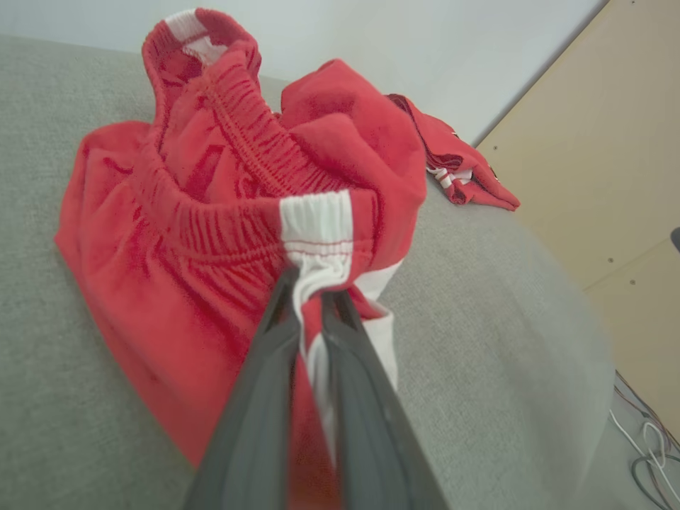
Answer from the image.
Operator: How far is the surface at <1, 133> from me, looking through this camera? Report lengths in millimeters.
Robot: around 135 millimeters
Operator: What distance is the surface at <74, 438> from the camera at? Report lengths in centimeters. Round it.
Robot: around 9 centimeters
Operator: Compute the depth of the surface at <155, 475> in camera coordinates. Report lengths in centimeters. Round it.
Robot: around 10 centimeters
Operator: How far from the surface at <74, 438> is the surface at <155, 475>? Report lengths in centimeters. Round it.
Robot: around 3 centimeters
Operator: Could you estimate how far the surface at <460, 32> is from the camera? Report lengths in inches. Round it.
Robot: around 30 inches
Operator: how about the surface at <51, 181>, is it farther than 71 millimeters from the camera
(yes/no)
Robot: yes
